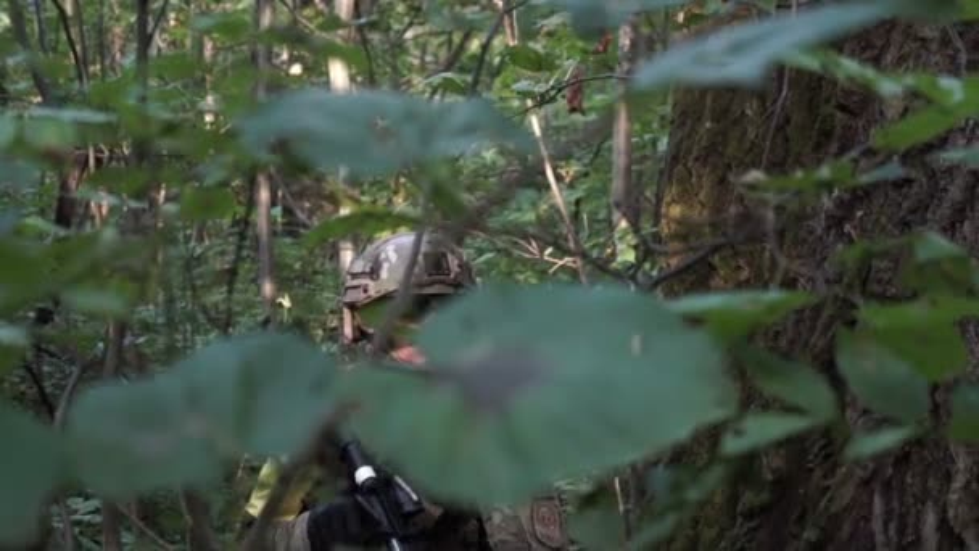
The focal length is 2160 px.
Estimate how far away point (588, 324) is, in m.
1.77
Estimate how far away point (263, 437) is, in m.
1.74
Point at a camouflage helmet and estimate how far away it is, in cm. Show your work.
Pixel: (393, 265)
Edge pixels: (345, 279), (466, 261)
Span in the image = sqrt((466 - 345)^2 + (279 - 261)^2) = 122 px
Physical span: about 25.0 cm
Depth = focal length * physical span / span in the image = 2160 * 25.0 / 122 = 442.6 cm
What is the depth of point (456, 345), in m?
1.75
